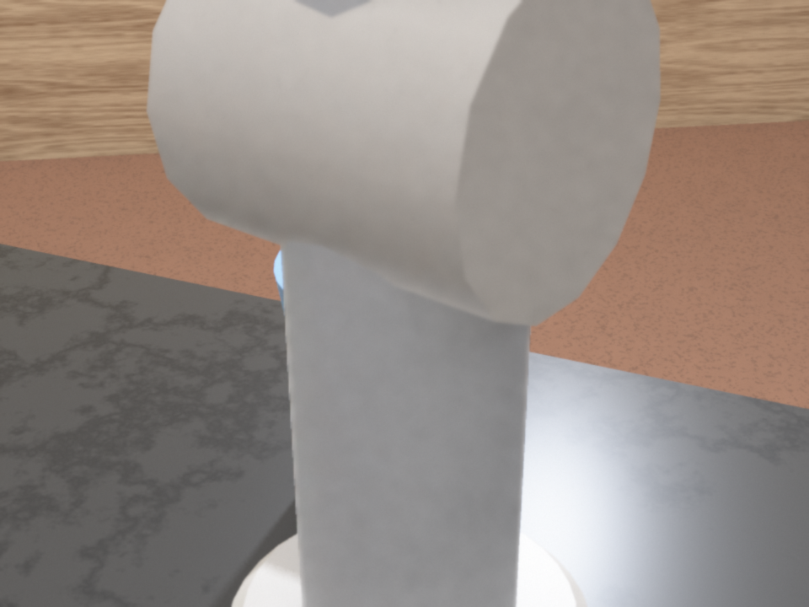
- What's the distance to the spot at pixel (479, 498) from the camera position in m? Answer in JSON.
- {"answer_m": 0.249}
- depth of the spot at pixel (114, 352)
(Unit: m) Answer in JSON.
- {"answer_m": 0.472}
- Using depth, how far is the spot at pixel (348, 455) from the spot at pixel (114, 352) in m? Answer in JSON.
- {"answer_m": 0.252}
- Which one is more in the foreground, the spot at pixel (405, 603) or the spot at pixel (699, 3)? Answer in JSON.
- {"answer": "spot at pixel (405, 603)"}
